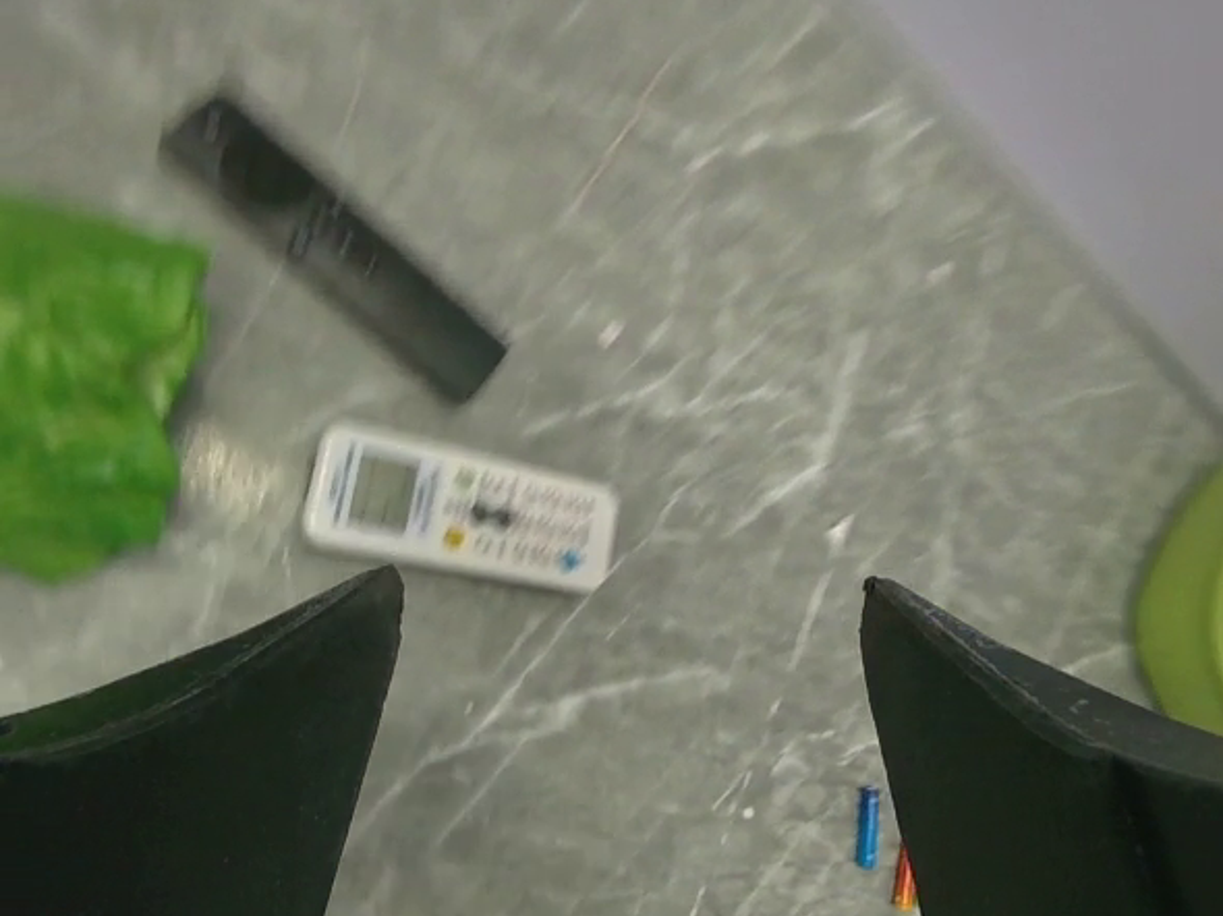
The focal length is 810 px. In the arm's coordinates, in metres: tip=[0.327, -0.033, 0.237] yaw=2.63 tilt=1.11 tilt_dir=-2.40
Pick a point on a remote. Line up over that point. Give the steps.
Remote: pixel (394, 498)
Spot straight below the gripper: (362, 595)
Offset right in the picture ≈ 0.006 m
Offset up in the picture ≈ 0.040 m
Picture right, in the arm's axes = (cos(yaw), sin(yaw)) = (cos(2.63), sin(2.63)) = (-0.872, 0.490)
Picture up, in the arm's axes = (-sin(yaw), cos(yaw)) = (-0.490, -0.872)
Move = offset right × picture right + offset up × picture up = 0.006 × (-0.872, 0.490) + 0.040 × (-0.490, -0.872) = (-0.025, -0.032) m
Goal = tip + move = (0.327, -0.033) + (-0.025, -0.032) = (0.302, -0.065) m
Distance to move = √((-0.025)² + (-0.032)²) = 0.041 m
Lined up before moving (within 0.02 m)? 0.041 ≥ 0.02, so no
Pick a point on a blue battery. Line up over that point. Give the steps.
Blue battery: pixel (867, 800)
Spot straight below the gripper: (362, 595)
Offset right in the picture ≈ 0.282 m
Offset up in the picture ≈ -0.111 m
Picture right, in the arm's axes = (cos(yaw), sin(yaw)) = (cos(2.63), sin(2.63)) = (-0.872, 0.490)
Picture up, in the arm's axes = (-sin(yaw), cos(yaw)) = (-0.490, -0.872)
Move = offset right × picture right + offset up × picture up = 0.282 × (-0.872, 0.490) + (-0.111) × (-0.490, -0.872) = (-0.192, 0.235) m
Goal = tip + move = (0.327, -0.033) + (-0.192, 0.235) = (0.135, 0.202) m
Distance to move = √((-0.192)² + 0.235²) = 0.303 m
Lined up before moving (within 0.02 m)? 0.303 ≥ 0.02, so no
